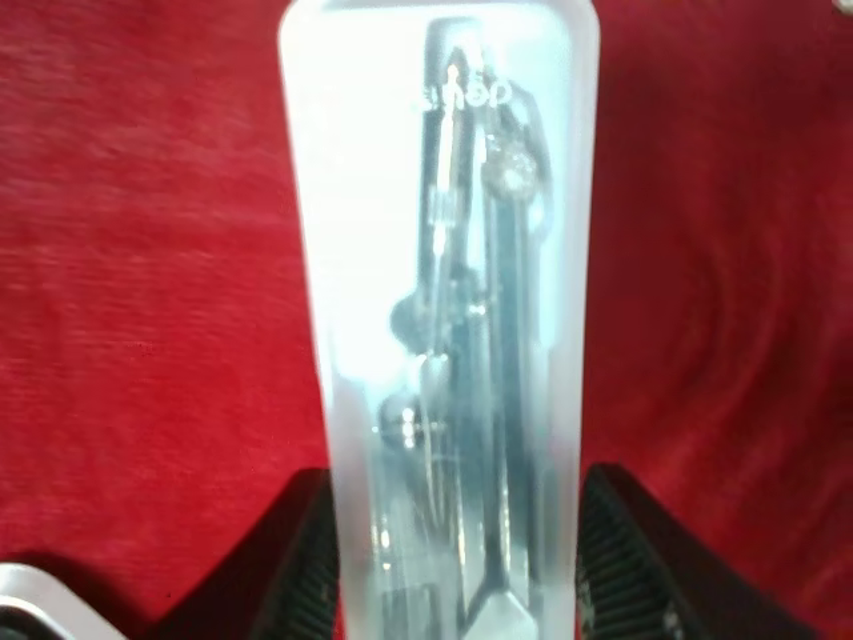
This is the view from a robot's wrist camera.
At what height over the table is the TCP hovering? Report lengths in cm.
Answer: 10.5cm
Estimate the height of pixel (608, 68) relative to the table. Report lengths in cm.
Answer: 0.0cm
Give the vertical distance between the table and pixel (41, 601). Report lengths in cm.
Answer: 1.6cm
